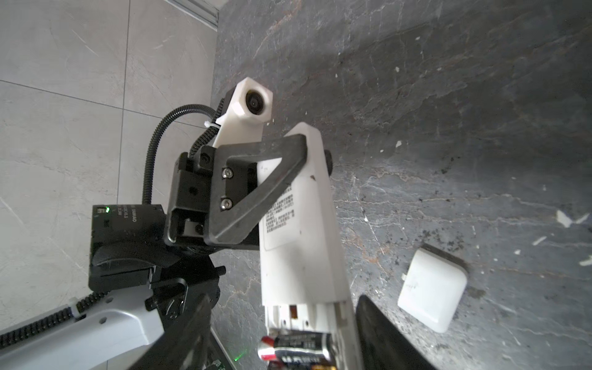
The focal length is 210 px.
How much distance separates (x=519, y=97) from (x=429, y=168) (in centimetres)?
6.8

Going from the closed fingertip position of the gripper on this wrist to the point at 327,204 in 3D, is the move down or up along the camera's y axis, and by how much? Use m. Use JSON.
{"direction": "up", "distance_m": 0.042}

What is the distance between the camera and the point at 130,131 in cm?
51.2

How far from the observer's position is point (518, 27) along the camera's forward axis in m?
0.15

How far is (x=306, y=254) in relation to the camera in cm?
9.8

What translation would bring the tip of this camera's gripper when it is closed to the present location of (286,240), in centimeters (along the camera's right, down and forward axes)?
(0.2, -2.4, 1.4)

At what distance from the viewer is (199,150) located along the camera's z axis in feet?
0.50

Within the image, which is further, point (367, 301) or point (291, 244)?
point (291, 244)

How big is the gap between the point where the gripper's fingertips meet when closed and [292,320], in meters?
0.01

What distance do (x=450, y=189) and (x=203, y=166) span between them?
197 mm

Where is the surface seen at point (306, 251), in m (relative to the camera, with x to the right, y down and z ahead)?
(0.011, 0.029, 0.097)

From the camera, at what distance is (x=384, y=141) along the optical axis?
0.21 m

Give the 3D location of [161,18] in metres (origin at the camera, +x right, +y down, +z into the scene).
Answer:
(-0.304, -0.392, 0.516)

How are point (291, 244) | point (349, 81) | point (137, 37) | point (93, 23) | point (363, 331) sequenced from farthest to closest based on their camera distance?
1. point (137, 37)
2. point (93, 23)
3. point (349, 81)
4. point (291, 244)
5. point (363, 331)

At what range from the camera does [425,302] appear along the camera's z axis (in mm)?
171

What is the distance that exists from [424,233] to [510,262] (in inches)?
2.07

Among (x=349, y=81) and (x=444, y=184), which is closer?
(x=444, y=184)

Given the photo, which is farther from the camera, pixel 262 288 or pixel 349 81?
pixel 349 81

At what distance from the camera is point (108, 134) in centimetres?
48.6

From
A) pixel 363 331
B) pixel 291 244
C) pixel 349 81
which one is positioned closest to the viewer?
pixel 363 331

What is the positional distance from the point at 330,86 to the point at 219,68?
1.199 ft

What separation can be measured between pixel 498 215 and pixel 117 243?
29.2 cm

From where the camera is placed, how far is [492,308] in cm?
15.1

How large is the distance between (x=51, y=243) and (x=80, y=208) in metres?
0.08

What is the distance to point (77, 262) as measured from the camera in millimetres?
483

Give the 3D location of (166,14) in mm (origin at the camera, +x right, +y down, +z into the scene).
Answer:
(-294, -406, 522)

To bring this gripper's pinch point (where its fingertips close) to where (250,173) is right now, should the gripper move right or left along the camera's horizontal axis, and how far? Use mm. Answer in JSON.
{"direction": "left", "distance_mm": 24}
